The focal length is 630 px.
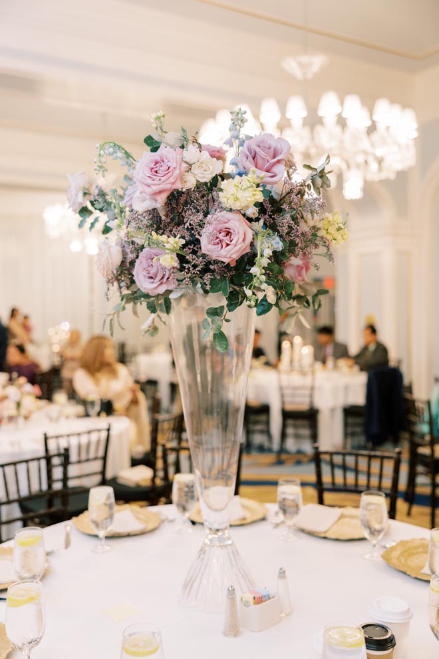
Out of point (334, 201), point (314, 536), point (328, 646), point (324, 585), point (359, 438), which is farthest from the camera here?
point (334, 201)

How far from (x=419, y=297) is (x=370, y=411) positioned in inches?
106

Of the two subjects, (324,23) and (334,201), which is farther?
(334,201)

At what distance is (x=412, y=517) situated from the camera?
15.8 feet

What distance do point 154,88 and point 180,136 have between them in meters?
4.61

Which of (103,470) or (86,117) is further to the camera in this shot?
(86,117)

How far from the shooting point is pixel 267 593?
1.56 metres

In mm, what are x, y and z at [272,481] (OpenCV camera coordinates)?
(491, 1411, 5809)

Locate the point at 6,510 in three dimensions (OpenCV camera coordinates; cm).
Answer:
(-130, 111, 382)

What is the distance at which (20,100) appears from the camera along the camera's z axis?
7211 millimetres

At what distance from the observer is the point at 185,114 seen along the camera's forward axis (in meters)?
6.82

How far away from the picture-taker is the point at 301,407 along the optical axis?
6.80 metres

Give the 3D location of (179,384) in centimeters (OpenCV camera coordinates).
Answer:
(-11, 16, 179)

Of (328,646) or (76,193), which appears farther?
(76,193)

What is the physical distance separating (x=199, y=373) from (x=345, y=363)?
595cm

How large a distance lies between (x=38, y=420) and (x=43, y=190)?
7146mm

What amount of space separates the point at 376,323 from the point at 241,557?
7.17 metres

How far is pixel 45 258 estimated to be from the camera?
12.8m

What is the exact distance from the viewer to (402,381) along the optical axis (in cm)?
658

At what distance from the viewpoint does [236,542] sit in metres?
2.13

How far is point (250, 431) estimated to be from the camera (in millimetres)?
7172

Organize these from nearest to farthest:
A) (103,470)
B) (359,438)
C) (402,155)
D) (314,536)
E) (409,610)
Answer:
1. (409,610)
2. (314,536)
3. (103,470)
4. (402,155)
5. (359,438)

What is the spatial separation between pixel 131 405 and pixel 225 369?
158 inches
